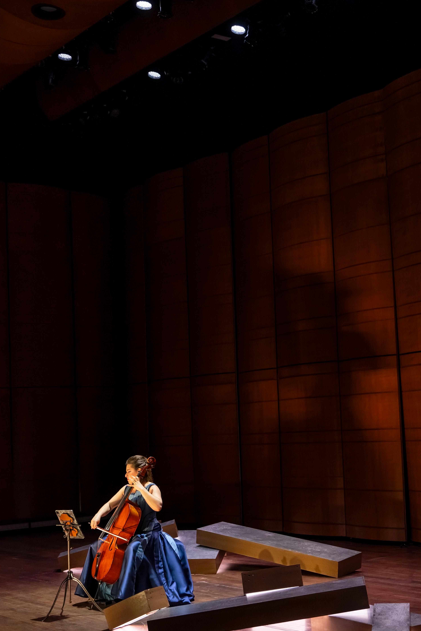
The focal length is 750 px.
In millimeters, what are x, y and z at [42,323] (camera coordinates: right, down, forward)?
(-2381, 112, 10651)

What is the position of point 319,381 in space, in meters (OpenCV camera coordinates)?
(1.25, 0.76, 8.54)

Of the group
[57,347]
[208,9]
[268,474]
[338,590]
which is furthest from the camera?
[57,347]

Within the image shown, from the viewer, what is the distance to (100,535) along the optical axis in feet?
18.8

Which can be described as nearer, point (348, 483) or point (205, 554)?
point (205, 554)

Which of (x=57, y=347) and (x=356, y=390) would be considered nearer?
(x=356, y=390)

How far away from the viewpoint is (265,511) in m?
9.02

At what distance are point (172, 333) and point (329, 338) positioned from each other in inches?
100

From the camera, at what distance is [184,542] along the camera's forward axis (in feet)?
25.2

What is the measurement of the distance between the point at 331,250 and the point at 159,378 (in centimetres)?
318

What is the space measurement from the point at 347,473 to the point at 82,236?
5.39m

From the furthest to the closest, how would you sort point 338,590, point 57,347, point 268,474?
point 57,347
point 268,474
point 338,590

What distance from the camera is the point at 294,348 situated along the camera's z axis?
8786 millimetres

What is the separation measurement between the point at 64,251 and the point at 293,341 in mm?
4019

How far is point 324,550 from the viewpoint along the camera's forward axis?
6.59m

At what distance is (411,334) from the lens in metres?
7.77

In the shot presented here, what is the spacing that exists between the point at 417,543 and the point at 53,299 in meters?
5.97

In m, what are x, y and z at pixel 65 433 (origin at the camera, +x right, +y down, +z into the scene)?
(-2.06, 1.68, 10.65)

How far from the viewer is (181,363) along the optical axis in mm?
10078

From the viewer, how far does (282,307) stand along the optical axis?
894cm

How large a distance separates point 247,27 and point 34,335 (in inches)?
199

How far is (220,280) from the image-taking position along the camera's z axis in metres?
9.70
